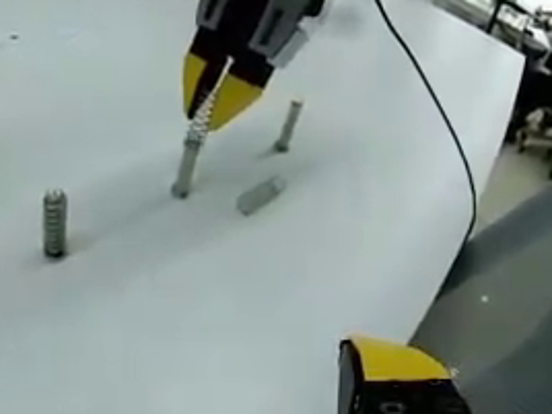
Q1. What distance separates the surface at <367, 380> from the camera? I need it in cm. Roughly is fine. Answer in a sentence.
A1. The z-distance from the camera to the surface at <367, 380> is 10 centimeters.

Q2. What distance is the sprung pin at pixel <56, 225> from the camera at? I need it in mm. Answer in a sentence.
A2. The distance between the lens and the sprung pin at pixel <56, 225> is 248 millimeters.

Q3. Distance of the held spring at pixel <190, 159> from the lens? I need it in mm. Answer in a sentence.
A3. The held spring at pixel <190, 159> has a depth from the camera of 333 millimeters.

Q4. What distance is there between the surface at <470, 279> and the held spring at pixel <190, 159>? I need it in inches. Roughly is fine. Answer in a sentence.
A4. The 3D distance between the surface at <470, 279> and the held spring at pixel <190, 159> comes to 12 inches.

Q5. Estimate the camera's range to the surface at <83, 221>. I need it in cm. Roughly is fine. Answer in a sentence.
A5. The camera sees the surface at <83, 221> at a depth of 30 centimeters.

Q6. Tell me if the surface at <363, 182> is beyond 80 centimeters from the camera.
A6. no

